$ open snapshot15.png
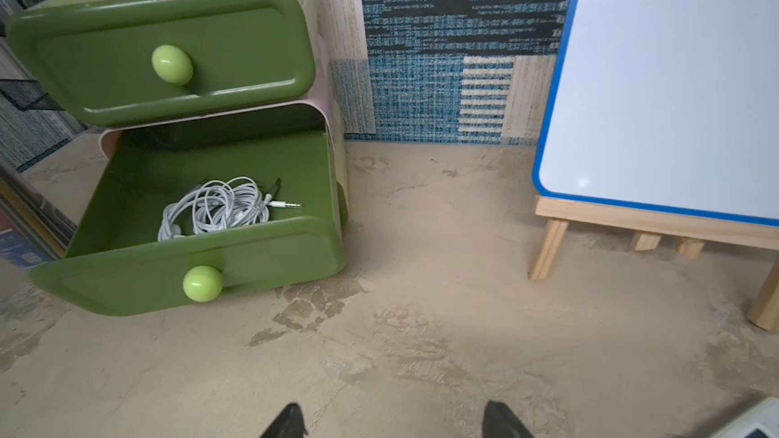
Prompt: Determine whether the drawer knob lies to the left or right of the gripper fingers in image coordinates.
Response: left

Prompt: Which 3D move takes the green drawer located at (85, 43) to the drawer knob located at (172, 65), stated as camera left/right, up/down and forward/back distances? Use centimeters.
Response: 5.6 centimetres right, 1.1 centimetres down, 0.8 centimetres forward

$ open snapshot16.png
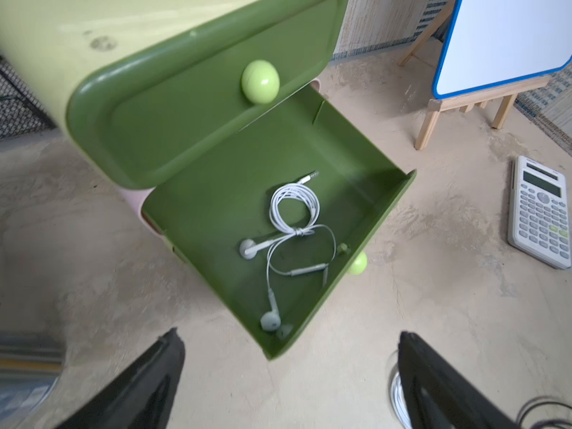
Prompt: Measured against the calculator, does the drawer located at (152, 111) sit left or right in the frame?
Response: left

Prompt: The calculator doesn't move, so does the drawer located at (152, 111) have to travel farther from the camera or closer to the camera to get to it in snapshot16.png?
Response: farther

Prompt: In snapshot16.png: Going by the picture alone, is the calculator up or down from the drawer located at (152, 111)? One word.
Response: down

